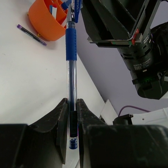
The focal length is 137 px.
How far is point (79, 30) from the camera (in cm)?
73.8
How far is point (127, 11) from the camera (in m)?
0.153
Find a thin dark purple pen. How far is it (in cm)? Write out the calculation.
Position in the image: (31, 34)
Endpoints: (17, 25), (46, 45)
Size in the image = √((46 - 17)² + (45 - 25)²) = 35 px
Actual size ≈ 11.2 cm
Depth = focal length · actual size / size in the image = 137 · 11.2 / 35 = 43.8 cm
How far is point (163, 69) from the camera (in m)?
0.249
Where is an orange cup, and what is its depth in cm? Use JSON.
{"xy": [44, 26], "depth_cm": 45.0}
